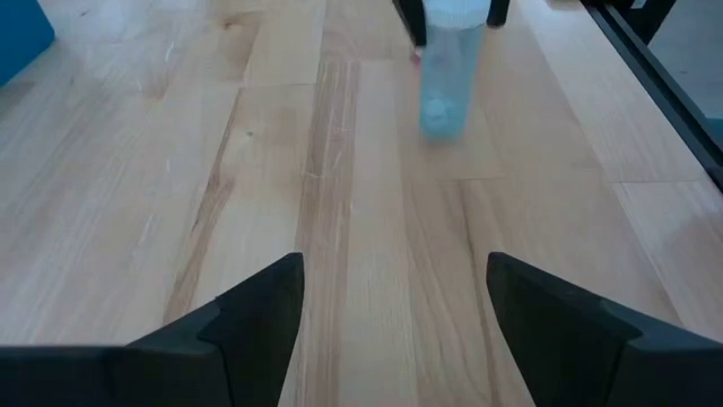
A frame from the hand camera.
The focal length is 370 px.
Lining my fingers up with the blue bin at column 26, row 29 takes a sideways move of 24 centimetres left.
To reach the white cap, the hand has to go right.
